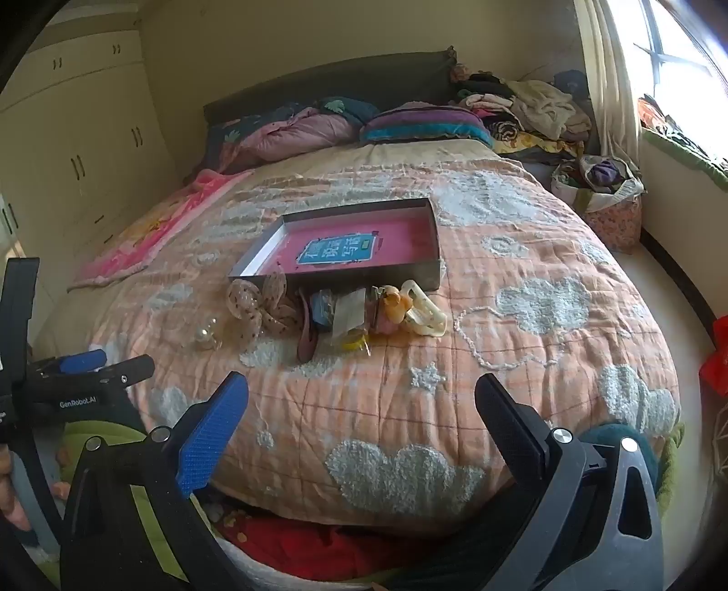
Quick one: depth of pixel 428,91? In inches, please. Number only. 63.7
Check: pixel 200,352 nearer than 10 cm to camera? no
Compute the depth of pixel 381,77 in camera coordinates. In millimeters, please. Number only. 1616
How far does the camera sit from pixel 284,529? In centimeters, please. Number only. 24.4
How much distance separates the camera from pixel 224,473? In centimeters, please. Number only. 24.9
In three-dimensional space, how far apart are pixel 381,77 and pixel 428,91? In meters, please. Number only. 0.366
